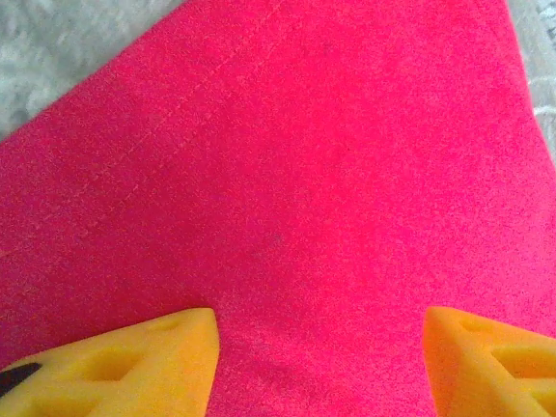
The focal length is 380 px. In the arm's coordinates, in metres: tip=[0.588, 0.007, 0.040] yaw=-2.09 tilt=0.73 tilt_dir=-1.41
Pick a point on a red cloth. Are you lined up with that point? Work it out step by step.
Red cloth: at (311, 158)
Spot straight below the gripper: (297, 317)
Error right in the picture: about 0.007 m
Error up in the picture: about 0.042 m
Picture right, in the arm's axes = (cos(yaw), sin(yaw)) = (cos(-2.09), sin(-2.09)) = (-0.496, -0.868)
Picture up, in the arm's axes = (-sin(yaw), cos(yaw)) = (0.868, -0.496)
Move = error right * picture right + error up * picture up = 0.007 * (-0.496, -0.868) + 0.042 * (0.868, -0.496) = (0.033, -0.027) m
New position = tip + move = (0.588, 0.007) + (0.033, -0.027) = (0.621, -0.020) m
Length of the move = sqrt(0.033^2 + (-0.027)^2) = 0.043 m
Lined up (within 0.02 m)? 0.043 >= 0.02, so no
